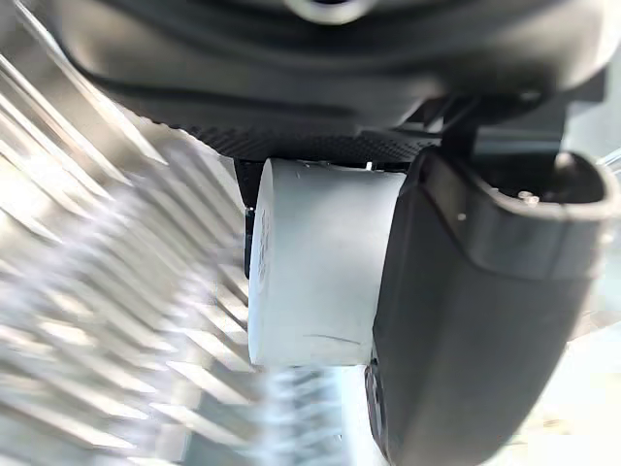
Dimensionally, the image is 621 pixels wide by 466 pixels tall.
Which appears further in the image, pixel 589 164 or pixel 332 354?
pixel 332 354

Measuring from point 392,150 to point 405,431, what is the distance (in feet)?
0.215

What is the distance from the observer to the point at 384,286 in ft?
0.224

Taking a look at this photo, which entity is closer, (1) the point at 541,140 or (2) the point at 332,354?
(1) the point at 541,140

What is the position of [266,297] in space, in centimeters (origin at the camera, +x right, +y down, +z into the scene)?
(-1.5, 1.3, 7.5)

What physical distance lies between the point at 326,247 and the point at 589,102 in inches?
2.16

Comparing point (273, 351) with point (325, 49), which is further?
point (273, 351)

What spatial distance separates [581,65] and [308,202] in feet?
0.187

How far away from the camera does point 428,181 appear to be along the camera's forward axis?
5.0cm

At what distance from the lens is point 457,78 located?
0.040 meters

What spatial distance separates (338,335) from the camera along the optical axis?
0.244 ft

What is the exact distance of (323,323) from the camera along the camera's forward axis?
74 millimetres

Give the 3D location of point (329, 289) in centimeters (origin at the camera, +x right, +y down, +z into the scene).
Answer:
(0.1, 1.0, 7.3)

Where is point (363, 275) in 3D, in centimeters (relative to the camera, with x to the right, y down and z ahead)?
(1.0, 0.7, 7.4)

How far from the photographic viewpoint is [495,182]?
46 mm

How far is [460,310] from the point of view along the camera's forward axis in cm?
4.5

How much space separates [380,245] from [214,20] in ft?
0.184

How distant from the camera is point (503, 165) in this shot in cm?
4.6

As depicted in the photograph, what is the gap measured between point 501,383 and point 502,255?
24 millimetres

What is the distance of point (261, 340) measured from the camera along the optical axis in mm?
78

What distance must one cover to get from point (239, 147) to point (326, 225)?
0.031 meters
